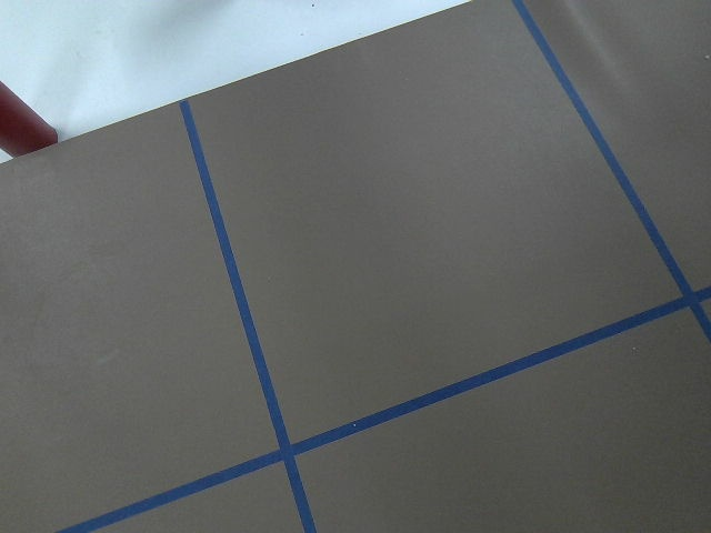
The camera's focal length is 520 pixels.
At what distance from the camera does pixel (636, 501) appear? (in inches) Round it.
~17 inches
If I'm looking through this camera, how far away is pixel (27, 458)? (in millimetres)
~478 millimetres
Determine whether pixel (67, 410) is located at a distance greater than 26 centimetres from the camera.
yes
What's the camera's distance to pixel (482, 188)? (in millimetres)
~526 millimetres
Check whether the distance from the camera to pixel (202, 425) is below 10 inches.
no
